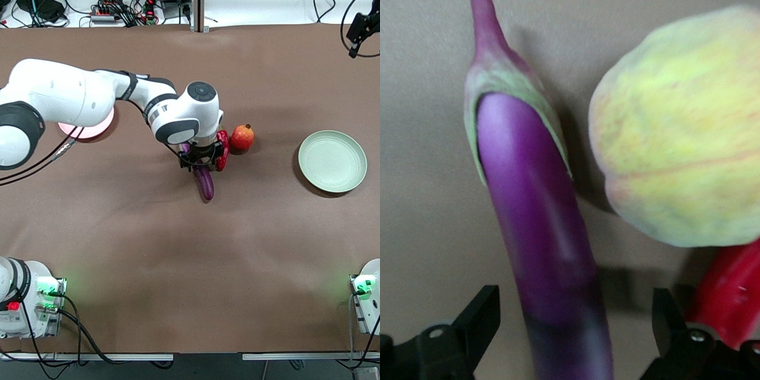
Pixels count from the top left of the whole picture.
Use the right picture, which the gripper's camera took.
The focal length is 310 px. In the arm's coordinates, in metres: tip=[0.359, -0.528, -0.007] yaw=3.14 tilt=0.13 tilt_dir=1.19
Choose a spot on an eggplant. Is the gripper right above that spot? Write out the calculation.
Eggplant: at (541, 238)
Where the gripper would land: (576, 309)
Gap right in the picture ≈ -0.007 m
Gap up in the picture ≈ 0.054 m
Picture right, in the arm's axes = (cos(yaw), sin(yaw)) = (cos(3.14), sin(3.14)) = (-1.000, 0.002)
Picture up, in the arm's axes = (-sin(yaw), cos(yaw)) = (-0.002, -1.000)
Move = gap right × picture right + gap up × picture up = -0.007 × (-1.000, 0.002) + 0.054 × (-0.002, -1.000) = (0.007, -0.054) m
Goal = tip + move = (0.359, -0.528) + (0.007, -0.054) = (0.366, -0.582) m
Length of the move = √(0.007² + (-0.054)²) = 0.054 m
Lined up (within 0.02 m)? 0.054 ≥ 0.02, so no
